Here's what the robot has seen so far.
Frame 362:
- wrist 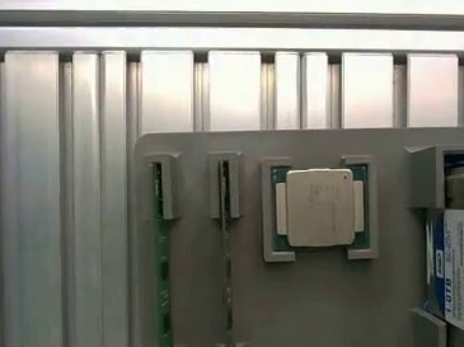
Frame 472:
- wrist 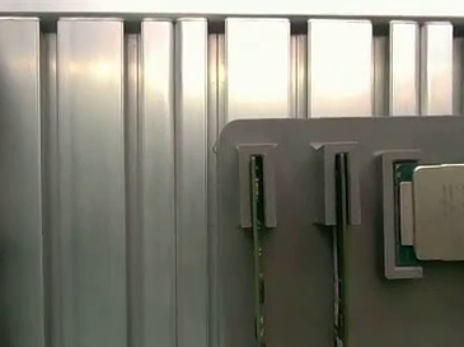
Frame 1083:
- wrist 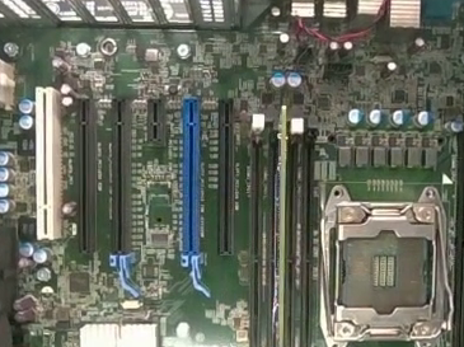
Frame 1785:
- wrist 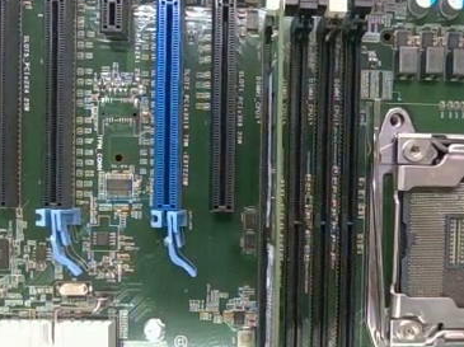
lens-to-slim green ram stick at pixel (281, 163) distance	19.4cm
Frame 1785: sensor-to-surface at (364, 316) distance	19.2cm
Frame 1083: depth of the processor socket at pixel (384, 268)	29.2cm
